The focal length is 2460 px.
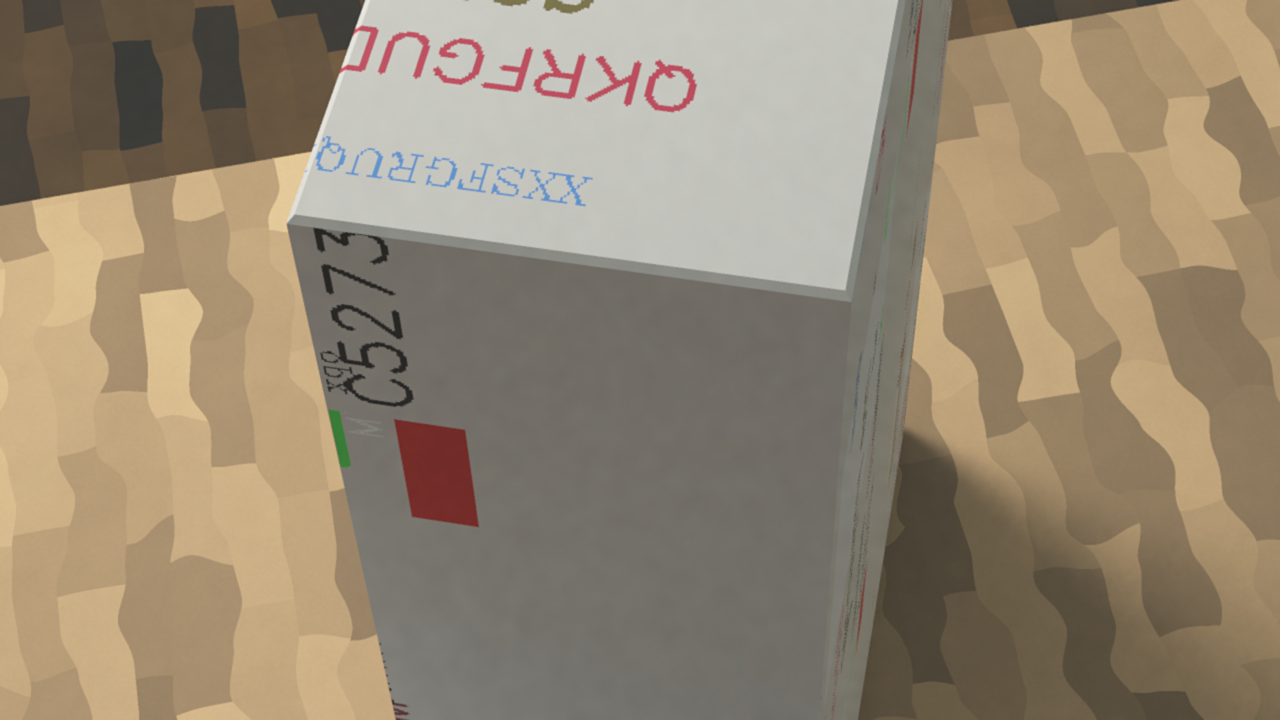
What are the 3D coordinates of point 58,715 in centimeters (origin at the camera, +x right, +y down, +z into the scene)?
(-13.3, 8.1, 56.3)

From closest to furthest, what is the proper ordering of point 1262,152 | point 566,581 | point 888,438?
point 566,581 → point 888,438 → point 1262,152

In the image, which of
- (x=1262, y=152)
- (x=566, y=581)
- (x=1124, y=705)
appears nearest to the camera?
(x=566, y=581)

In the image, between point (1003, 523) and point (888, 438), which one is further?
point (1003, 523)

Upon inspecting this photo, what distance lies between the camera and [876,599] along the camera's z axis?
1.874 feet

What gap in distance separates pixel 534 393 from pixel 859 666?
237 mm

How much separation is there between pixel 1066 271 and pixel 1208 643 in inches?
4.37

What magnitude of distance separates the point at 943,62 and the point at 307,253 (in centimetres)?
24.1

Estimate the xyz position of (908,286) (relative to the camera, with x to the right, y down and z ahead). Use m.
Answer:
(0.050, -0.014, 0.463)

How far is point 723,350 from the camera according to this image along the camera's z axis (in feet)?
0.88

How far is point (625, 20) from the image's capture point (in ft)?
0.92

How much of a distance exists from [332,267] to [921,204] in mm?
222

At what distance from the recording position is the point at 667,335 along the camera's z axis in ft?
0.88

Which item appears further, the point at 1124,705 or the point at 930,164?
the point at 1124,705

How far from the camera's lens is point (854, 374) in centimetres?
28.7

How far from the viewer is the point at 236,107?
1.64 metres

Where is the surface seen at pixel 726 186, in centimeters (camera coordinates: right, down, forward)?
(0.9, -1.9, 26.4)

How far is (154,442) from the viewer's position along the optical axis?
60.6 centimetres

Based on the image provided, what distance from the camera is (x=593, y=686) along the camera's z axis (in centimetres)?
33.5

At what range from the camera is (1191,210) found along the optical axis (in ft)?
2.10

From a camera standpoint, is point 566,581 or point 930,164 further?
point 930,164

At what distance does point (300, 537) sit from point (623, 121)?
0.34m

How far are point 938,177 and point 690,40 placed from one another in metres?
0.38
